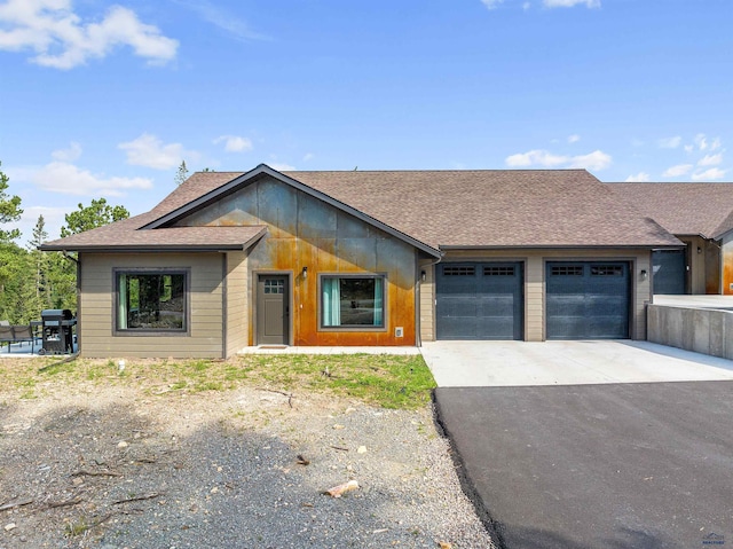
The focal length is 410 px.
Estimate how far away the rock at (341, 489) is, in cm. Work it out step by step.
Edge pixels: (324, 494), (358, 481)
True span ≈ 33.4 cm
Apparent span = √((358 - 324)² + (494 - 481)²) = 36 px
Distance = focal length · true span / apparent span = 410 · 33.4 / 36 = 380.4 cm
